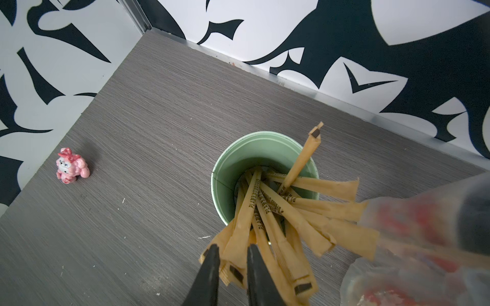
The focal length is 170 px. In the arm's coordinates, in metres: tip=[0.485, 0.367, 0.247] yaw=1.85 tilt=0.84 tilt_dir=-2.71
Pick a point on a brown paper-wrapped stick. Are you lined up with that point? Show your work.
Brown paper-wrapped stick: at (314, 140)
Going straight down, the gripper lands at: (257, 233)
Error right in the image ≈ 0.059 m
Error up in the image ≈ 0.074 m
Image right, in the arm's axes = (cos(yaw), sin(yaw)) = (cos(1.85), sin(1.85)) = (-0.276, 0.961)
Image up, in the arm's axes = (-sin(yaw), cos(yaw)) = (-0.961, -0.276)
Move = error right · image right + error up · image up = 0.059 · (-0.276, 0.961) + 0.074 · (-0.961, -0.276) = (-0.087, 0.036) m
Target = tip + move = (0.485, 0.367) + (-0.087, 0.036) = (0.398, 0.403) m
Length of the move = √((-0.087)² + 0.036²) = 0.094 m
Lined up (within 0.02 m)? 0.094 ≥ 0.02, so no
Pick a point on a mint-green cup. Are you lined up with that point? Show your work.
Mint-green cup: at (264, 148)
Going straight down, the gripper lands at: (257, 233)
Error right in the image ≈ 0.018 m
Error up in the image ≈ 0.096 m
Image right, in the arm's axes = (cos(yaw), sin(yaw)) = (cos(1.85), sin(1.85)) = (-0.276, 0.961)
Image up, in the arm's axes = (-sin(yaw), cos(yaw)) = (-0.961, -0.276)
Move = error right · image right + error up · image up = 0.018 · (-0.276, 0.961) + 0.096 · (-0.961, -0.276) = (-0.097, -0.009) m
Target = tip + move = (0.485, 0.367) + (-0.097, -0.009) = (0.388, 0.358) m
Length of the move = √((-0.097)² + (-0.009)²) = 0.097 m
Lined up (within 0.02 m)? 0.097 ≥ 0.02, so no
